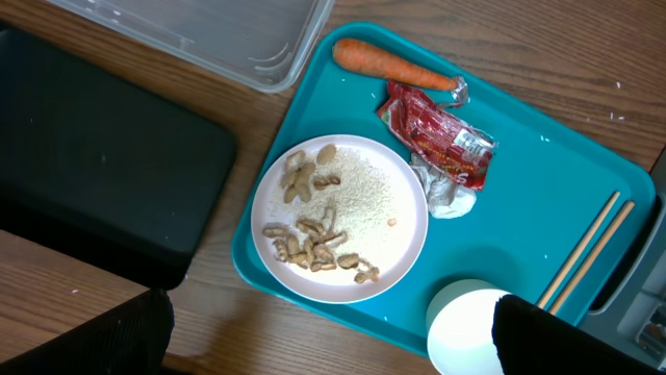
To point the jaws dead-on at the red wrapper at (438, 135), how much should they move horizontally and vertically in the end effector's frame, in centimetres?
right 10.7 and down 3.2
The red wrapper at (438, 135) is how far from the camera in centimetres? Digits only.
34.6
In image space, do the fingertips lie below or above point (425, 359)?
above
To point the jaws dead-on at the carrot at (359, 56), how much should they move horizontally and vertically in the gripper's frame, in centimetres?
right 2.4 and up 4.3
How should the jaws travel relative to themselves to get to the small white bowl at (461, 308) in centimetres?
right 15.0, down 22.9 and forward 22.3
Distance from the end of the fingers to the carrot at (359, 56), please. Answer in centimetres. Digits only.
27.3
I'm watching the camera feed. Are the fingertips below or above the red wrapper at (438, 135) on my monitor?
below
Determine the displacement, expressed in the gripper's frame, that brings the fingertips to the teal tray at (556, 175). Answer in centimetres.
right 25.0, down 8.1 and forward 27.5
